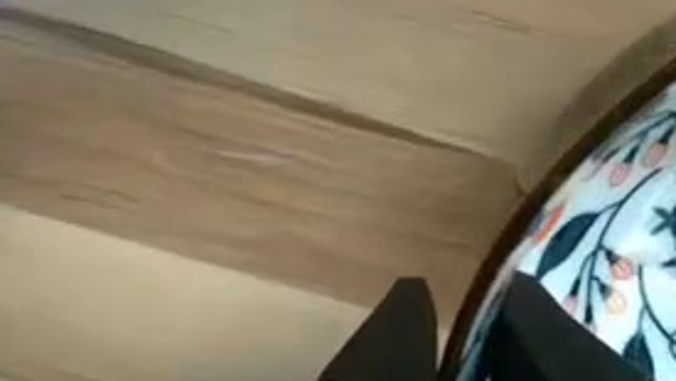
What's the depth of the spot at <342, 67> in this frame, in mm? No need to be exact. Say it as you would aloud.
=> one hundred thirty-five millimetres
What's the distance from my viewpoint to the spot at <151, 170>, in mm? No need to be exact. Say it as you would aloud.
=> one hundred fifty-two millimetres
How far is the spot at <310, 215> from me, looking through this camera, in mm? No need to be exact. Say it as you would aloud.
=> one hundred fifty-four millimetres
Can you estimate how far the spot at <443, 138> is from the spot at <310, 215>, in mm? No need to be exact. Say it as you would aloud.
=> thirty-one millimetres
